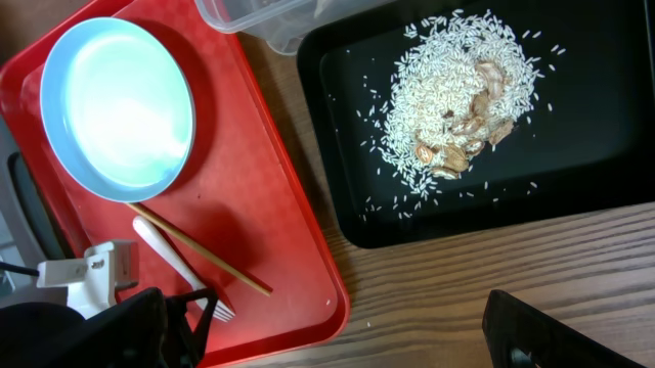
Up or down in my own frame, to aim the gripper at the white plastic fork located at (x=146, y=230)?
Down

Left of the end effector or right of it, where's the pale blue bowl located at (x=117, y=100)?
Left

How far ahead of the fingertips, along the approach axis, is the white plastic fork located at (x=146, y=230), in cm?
24.0 cm

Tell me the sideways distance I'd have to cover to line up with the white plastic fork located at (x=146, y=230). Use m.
0.199 m to the left

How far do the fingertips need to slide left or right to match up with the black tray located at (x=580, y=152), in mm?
206 mm to the right

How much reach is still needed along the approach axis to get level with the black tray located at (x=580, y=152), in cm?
18.1 cm

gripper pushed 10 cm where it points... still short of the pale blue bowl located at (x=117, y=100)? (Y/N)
Y

